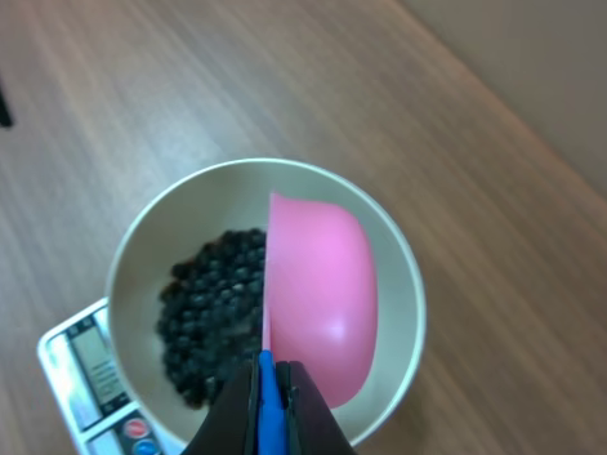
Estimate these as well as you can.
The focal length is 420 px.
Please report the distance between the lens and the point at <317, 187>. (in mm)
Somewhere near 266 millimeters.
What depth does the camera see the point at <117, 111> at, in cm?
It's about 38.1 centimeters away.
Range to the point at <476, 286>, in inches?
13.8 inches, roughly.
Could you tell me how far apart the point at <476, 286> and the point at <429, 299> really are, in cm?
It's about 4.2 centimeters.
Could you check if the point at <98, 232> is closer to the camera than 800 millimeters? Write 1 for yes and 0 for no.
1
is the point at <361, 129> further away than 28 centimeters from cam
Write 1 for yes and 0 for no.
1
